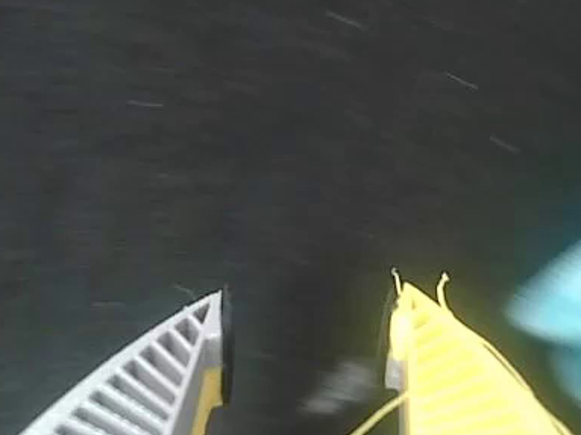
[INFO] the spot at <493, 311> depth from viewpoint: 16.3cm
[INFO] the spot at <96, 326> distance to camera: 16.0cm
[INFO] depth of the spot at <448, 244>: 16.6cm
[INFO] the spot at <53, 303> depth: 16.1cm
[INFO] d(the spot at <53, 303>, the spot at <493, 311>): 10.3cm
[INFO] the spot at <96, 326> to the spot at <9, 344> dist: 2.0cm
[INFO] the spot at <257, 52> to the spot at <448, 244> straight line: 6.8cm
[INFO] camera-to-spot at <243, 373> distance: 15.9cm
